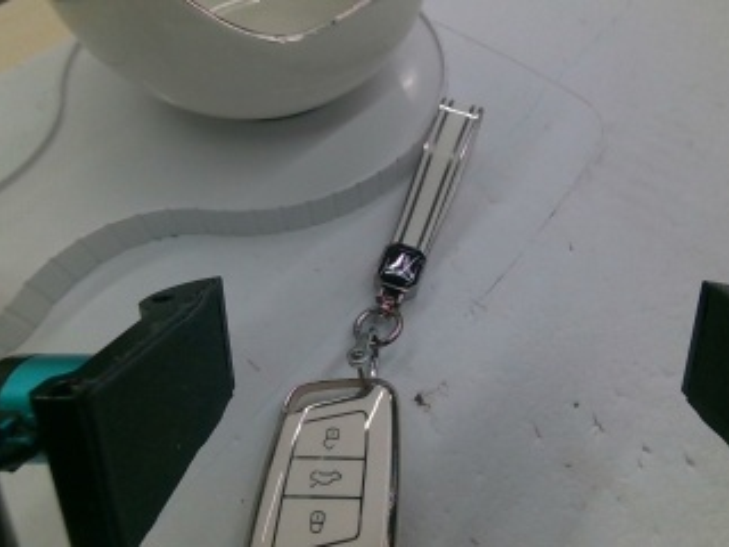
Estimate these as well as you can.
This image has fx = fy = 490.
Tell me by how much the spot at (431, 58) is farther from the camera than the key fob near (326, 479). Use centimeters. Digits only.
9.0
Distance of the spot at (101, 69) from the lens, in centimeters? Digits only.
22.2
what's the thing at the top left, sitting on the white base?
a white, rounded bowl-like object
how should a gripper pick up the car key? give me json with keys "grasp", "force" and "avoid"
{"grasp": "close on the two long side edges of the key body", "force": "gentle but firm", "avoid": "pressing the buttons on the face"}
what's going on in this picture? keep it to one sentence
a car key with a strap attached lies on a scuffed white surface between two dark gripper jaws, with a white bowl-like object behind it.
